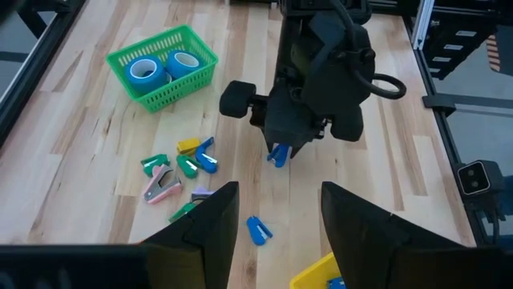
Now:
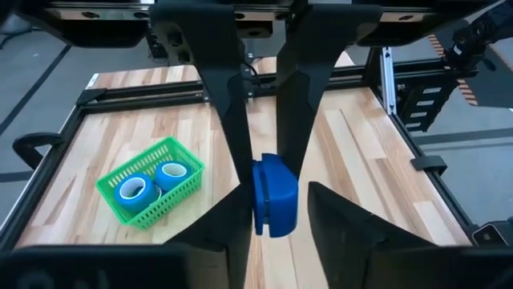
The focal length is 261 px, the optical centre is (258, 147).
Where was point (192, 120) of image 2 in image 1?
[209, 16]
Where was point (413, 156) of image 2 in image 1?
[425, 94]
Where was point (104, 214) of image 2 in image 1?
[112, 91]
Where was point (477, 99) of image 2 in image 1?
[500, 65]
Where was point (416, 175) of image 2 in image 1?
[423, 112]
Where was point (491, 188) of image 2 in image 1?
[480, 154]
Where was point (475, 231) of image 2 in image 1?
[462, 167]
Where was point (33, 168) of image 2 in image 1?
[36, 36]
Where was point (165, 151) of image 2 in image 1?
[179, 39]
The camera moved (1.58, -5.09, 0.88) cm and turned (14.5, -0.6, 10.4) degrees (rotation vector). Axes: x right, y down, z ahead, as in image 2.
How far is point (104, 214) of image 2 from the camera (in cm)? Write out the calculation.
In image 1: (112, 91)
Lens distortion: small
Corrected for the turn = (112, 91) rotated by (-14.5, 0.6, -10.4) degrees = (115, 184)
Shift in y = 184 - 214 = -30 px
Pixels from centre = 184 - 147 = 37 px
Depth = (focal length · move down - pixels from centre · move ahead) / shift = (261 · (-5.09) - 37 · 0.88) / (-30) = (-1328.49 - 32.56) / (-30) = -1361.05 / (-30) = 45.4 cm
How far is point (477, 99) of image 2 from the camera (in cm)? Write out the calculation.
In image 1: (500, 65)
Lens distortion: small
Corrected for the turn = (500, 65) rotated by (-14.5, 0.6, -10.4) degrees = (477, 93)
Shift in y = 93 - 99 = -6 px, too small to triangulate
Depth by eye ≈ 187.3 cm
